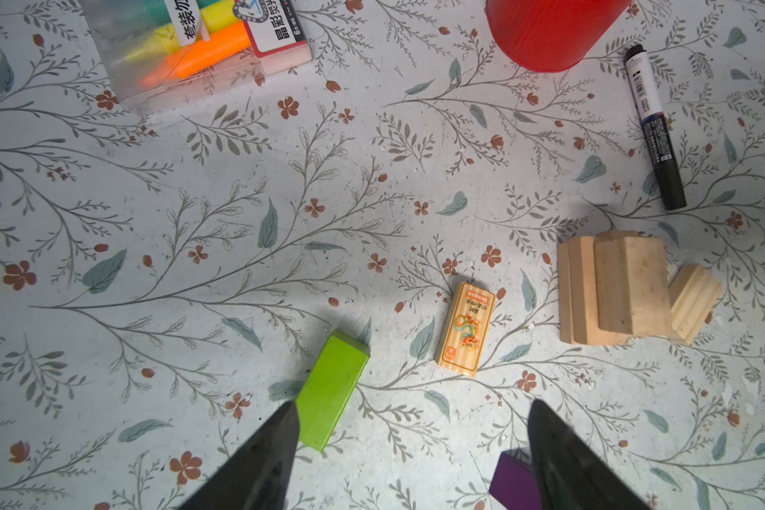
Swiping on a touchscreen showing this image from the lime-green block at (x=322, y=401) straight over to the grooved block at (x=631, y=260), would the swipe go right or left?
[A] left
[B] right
B
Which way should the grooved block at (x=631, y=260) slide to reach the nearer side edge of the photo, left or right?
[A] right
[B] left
A
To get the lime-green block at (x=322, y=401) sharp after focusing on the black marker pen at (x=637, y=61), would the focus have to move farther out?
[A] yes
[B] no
B
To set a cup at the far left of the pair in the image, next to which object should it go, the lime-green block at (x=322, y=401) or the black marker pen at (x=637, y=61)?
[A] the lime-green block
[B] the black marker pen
A
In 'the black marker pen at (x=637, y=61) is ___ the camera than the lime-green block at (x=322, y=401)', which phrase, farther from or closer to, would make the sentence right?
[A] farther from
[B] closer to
A
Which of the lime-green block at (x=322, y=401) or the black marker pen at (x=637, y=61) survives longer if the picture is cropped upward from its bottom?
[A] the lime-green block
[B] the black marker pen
B
